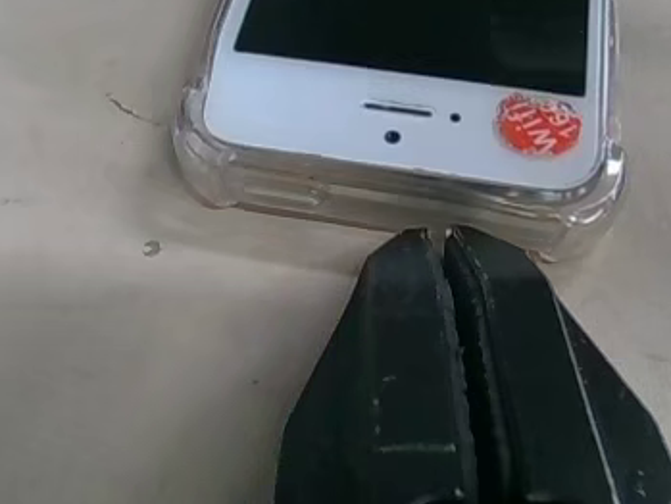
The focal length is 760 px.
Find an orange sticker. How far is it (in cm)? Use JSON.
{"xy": [535, 126], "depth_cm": 10.0}
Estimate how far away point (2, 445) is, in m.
0.088
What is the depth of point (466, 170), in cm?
9.5
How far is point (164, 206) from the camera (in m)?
0.106
